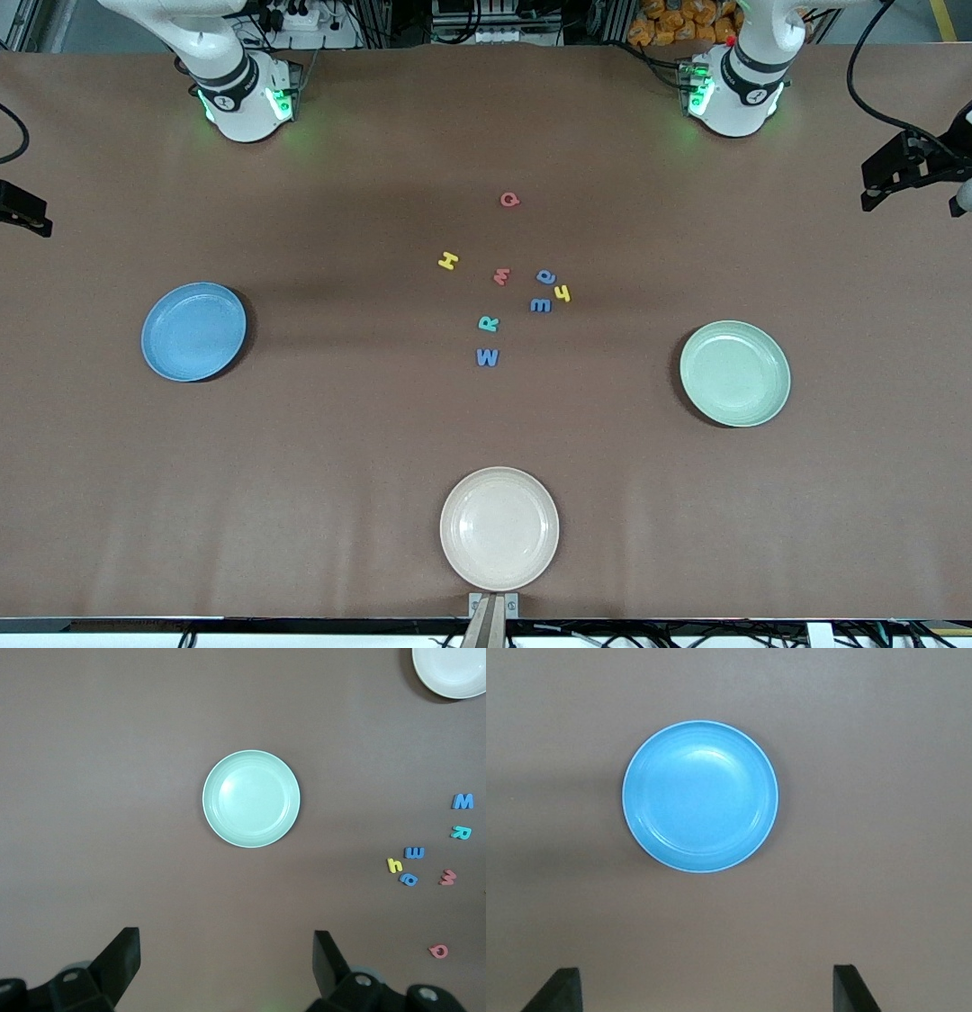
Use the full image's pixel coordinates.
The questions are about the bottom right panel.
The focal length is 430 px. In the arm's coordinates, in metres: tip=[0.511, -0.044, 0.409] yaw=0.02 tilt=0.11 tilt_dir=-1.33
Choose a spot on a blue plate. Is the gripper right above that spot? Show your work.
Blue plate: pixel (701, 796)
Going straight down, the gripper lands at: (717, 792)
Offset right in the picture: about -0.021 m
Offset up in the picture: about -0.006 m
Picture right, in the arm's axes = (cos(yaw), sin(yaw)) = (cos(0.02), sin(0.02)) = (1.000, 0.020)
Picture up, in the arm's axes = (-sin(yaw), cos(yaw)) = (-0.020, 1.000)
Move = offset right * picture right + offset up * picture up = -0.021 * (1.000, 0.020) + (-0.006) * (-0.020, 1.000) = (-0.021, -0.006) m
Goal = tip + move = (0.511, -0.044) + (-0.021, -0.006) = (0.490, -0.050) m
Length of the move = sqrt((-0.021)^2 + (-0.006)^2) = 0.022 m
Lined up (within 0.02 m)? 0.022 >= 0.02, so no
